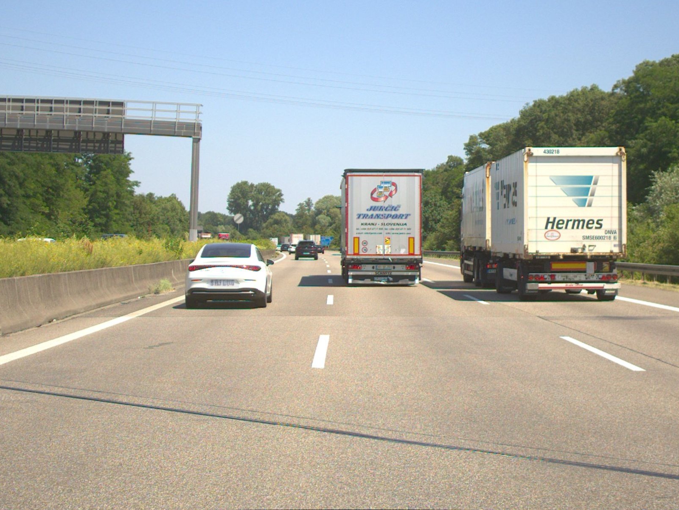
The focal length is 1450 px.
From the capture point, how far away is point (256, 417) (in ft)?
40.0

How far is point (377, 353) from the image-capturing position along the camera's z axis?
18831 mm

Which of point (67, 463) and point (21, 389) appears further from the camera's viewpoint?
point (21, 389)

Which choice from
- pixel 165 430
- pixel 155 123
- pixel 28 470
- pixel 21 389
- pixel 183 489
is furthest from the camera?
pixel 155 123

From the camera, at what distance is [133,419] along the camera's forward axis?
12.0m

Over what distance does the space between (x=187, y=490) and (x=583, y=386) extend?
7.22 m

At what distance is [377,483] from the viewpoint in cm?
905

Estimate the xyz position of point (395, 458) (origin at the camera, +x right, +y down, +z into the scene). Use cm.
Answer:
(38, 138, 995)

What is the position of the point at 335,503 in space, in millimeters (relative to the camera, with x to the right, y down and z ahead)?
(-26, 1408, 8317)

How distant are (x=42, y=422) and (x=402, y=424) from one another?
293 centimetres

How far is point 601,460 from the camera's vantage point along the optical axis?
1004 cm

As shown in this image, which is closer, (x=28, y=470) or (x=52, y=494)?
(x=52, y=494)

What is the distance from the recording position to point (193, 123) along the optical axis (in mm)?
74843

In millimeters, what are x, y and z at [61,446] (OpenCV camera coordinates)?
(-2009, 1367, 10509)

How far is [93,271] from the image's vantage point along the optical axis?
3217 centimetres

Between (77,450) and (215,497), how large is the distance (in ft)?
7.69

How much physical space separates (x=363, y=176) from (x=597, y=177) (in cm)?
1310

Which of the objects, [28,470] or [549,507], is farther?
[28,470]

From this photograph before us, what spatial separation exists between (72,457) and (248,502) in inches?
84.4

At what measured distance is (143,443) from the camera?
1056 cm

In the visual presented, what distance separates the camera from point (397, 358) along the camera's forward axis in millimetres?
18198

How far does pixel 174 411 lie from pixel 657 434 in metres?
4.13

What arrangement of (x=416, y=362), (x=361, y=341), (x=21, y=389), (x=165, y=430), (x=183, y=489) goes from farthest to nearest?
(x=361, y=341) > (x=416, y=362) > (x=21, y=389) > (x=165, y=430) > (x=183, y=489)
